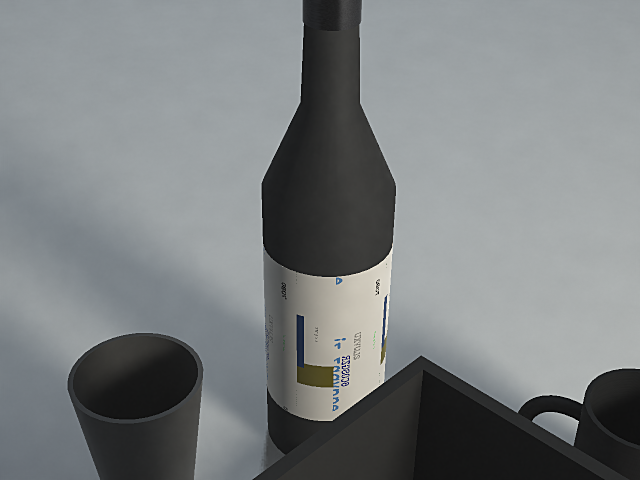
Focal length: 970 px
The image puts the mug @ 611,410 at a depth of 591 millimeters.
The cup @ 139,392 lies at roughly 600 millimeters from the camera.
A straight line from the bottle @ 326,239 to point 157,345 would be 134 millimeters long.
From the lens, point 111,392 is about 590 millimeters away.
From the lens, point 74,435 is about 641 millimeters away.
